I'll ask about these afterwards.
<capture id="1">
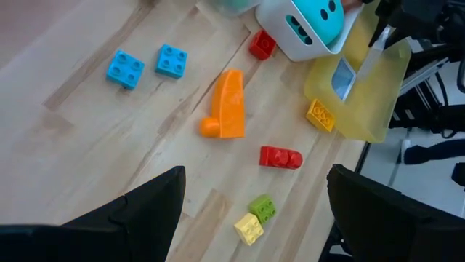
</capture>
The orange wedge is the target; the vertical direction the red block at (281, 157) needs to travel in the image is up.
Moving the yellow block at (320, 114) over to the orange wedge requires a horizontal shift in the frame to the left.
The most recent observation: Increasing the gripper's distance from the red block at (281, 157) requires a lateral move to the left.
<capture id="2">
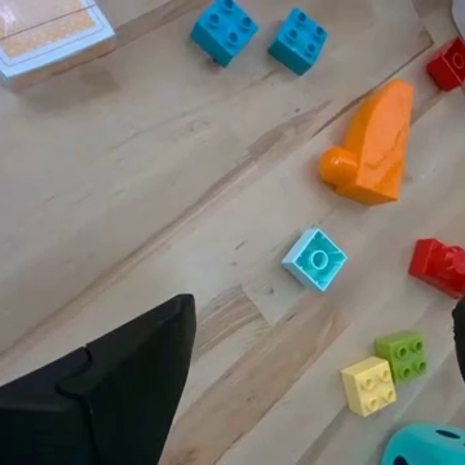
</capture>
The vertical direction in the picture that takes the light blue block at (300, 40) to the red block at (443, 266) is down.
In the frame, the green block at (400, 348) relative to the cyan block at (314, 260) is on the right.
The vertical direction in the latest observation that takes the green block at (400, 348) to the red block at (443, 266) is up.
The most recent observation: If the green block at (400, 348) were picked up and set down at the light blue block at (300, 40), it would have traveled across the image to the left.
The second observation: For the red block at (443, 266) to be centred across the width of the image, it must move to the left.
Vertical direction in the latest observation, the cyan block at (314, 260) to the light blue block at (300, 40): up.
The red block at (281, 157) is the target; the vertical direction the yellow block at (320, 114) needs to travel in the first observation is down.
